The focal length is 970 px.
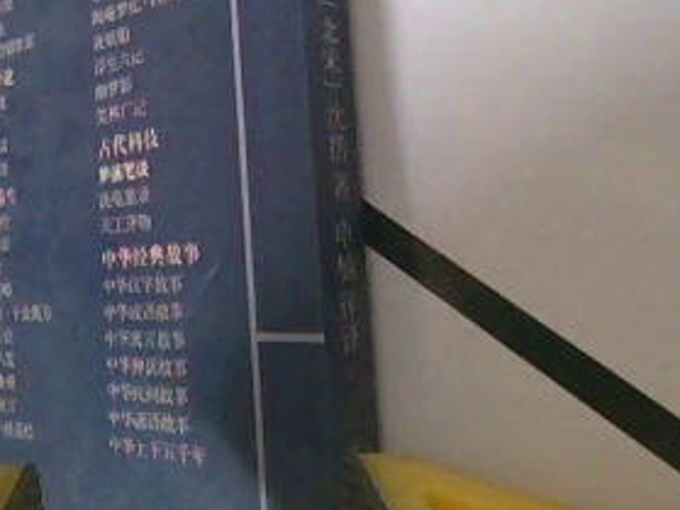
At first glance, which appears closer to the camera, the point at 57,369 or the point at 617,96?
the point at 617,96

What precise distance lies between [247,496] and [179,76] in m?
0.046

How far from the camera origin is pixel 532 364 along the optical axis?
0.313 feet

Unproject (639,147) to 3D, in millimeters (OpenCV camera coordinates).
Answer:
(26, -10, 89)

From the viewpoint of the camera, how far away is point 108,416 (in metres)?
0.115

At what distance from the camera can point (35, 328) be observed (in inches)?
4.78

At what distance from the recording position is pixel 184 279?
106 millimetres

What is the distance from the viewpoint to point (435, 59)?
3.94 inches

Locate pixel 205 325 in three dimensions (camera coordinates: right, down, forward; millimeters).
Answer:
(-15, 8, 105)

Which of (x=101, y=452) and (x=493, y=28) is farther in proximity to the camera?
(x=101, y=452)

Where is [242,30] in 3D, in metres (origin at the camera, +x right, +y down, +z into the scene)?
(-0.010, -0.024, 0.100)

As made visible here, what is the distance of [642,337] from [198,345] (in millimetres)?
44

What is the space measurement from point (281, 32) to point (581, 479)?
5.0cm

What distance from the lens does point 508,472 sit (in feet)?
0.319

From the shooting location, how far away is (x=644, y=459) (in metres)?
0.090

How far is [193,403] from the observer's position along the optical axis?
10.7cm

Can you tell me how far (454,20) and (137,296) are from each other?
4.6 centimetres

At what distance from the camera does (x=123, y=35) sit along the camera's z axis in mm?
110

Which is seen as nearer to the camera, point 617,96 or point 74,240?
point 617,96
